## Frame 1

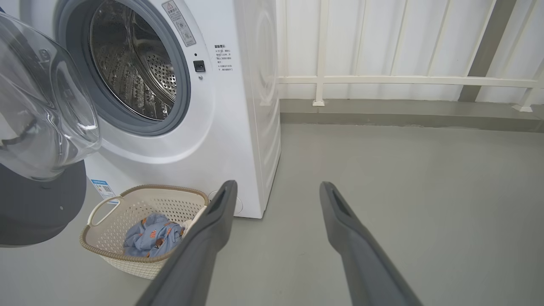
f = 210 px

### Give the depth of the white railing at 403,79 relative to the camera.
102.9 centimeters

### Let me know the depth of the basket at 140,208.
60.6 centimeters

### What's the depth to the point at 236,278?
48.0 centimeters

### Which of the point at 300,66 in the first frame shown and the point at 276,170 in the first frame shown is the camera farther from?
the point at 300,66 in the first frame shown

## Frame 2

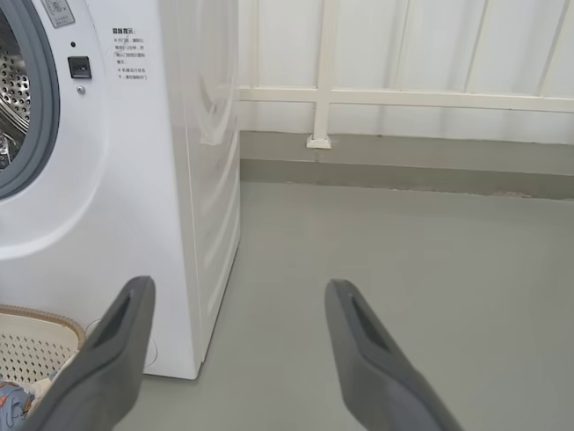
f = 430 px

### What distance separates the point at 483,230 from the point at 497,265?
13.2 centimeters

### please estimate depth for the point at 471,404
60.1 centimeters

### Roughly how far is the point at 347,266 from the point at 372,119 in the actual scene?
59.0 centimeters

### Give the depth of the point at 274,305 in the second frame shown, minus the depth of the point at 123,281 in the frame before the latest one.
26.3 centimeters

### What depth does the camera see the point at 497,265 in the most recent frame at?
88.5 centimeters

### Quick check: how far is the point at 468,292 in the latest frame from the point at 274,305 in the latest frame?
34.1 centimeters

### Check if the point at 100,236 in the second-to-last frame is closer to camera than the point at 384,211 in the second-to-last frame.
yes

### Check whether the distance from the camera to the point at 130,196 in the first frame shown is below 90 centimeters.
yes

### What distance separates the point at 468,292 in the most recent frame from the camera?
80.7 centimeters

